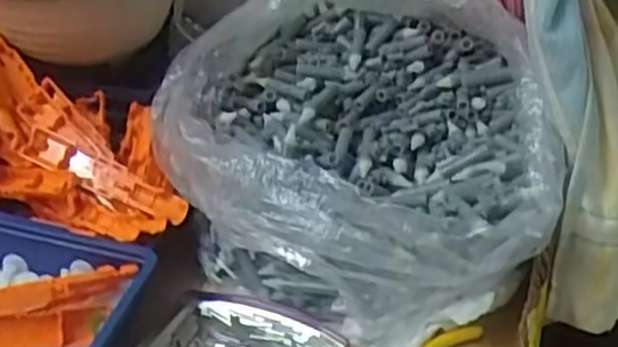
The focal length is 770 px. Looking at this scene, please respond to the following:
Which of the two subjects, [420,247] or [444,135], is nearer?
[420,247]

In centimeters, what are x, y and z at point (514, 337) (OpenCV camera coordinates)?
(12.4, 9.9, 45.7)

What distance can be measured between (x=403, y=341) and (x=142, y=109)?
26.8cm

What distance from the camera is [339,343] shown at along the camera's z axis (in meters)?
0.47

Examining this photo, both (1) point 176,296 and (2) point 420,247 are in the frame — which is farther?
(1) point 176,296

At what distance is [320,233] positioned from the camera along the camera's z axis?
18.22 inches

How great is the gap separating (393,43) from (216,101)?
0.14 m

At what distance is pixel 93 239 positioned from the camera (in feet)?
1.65

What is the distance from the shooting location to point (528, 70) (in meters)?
0.49

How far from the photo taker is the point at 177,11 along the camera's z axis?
61.6cm

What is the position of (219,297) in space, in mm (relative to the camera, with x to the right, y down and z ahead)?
(-57, 81, 512)

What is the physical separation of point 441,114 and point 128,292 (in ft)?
0.82

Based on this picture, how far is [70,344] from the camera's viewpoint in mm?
467

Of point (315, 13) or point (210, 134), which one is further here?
point (315, 13)

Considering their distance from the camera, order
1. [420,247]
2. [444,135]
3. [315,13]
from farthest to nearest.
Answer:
1. [315,13]
2. [444,135]
3. [420,247]

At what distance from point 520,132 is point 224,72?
0.782ft

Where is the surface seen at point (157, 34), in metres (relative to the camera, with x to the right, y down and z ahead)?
(-0.123, -0.114, 0.653)

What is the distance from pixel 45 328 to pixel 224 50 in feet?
0.75

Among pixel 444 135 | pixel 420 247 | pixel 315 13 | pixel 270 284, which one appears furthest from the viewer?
pixel 315 13

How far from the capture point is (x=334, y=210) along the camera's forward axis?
463 mm

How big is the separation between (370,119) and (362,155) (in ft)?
0.14

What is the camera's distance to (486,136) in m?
0.54

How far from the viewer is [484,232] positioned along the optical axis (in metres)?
0.44
